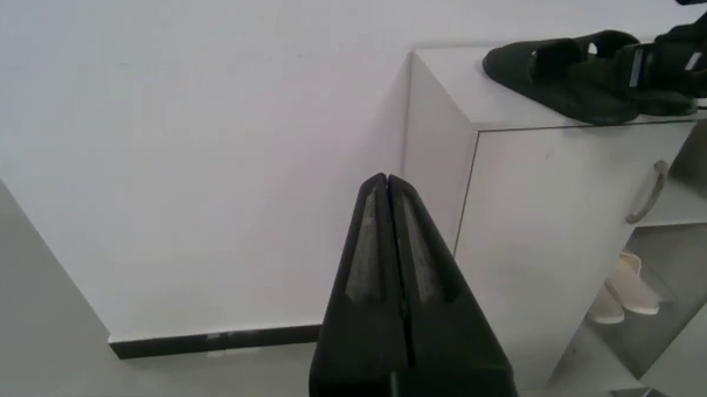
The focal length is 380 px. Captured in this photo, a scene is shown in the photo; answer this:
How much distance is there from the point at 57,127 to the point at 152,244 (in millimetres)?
262

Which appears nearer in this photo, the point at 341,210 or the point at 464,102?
the point at 464,102

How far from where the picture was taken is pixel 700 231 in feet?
2.075

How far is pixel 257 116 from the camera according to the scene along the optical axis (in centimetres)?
60.9

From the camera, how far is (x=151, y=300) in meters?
0.843

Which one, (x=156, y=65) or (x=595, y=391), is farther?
(x=595, y=391)

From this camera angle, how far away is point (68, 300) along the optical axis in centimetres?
107.3

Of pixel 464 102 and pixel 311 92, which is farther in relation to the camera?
pixel 311 92

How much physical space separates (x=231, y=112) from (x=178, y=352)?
67.8 centimetres

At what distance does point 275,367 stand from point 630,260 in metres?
0.812

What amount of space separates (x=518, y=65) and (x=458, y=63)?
4.24 inches

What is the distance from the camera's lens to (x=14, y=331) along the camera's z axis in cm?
100.7

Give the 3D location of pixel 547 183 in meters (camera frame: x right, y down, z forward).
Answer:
(0.219, -0.016, 0.426)

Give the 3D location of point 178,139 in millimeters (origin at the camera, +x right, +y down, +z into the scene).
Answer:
(-283, -95, 618)

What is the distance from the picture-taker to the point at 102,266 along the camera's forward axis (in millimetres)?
766

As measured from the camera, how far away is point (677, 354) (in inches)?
27.04

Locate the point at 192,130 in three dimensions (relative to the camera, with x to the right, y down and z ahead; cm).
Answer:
(-25.8, -10.9, 61.1)

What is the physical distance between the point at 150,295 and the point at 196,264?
15.2 cm

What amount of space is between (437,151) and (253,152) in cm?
31.9

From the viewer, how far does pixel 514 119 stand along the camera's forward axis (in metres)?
0.374

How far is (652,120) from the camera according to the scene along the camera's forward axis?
39.0 cm
